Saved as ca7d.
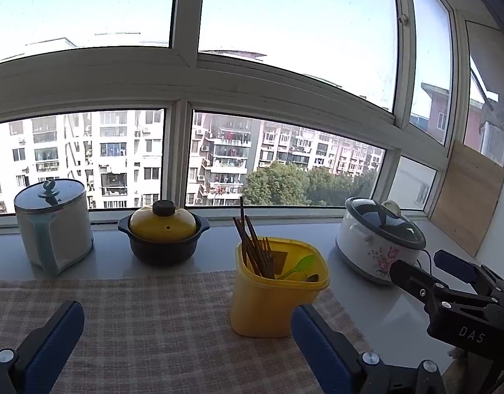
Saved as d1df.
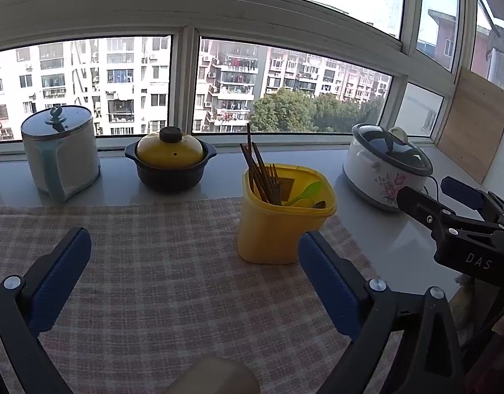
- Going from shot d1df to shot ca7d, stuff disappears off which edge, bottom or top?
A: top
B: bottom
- B
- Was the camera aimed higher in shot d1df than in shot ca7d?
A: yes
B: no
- B
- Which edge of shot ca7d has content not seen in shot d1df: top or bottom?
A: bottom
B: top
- B
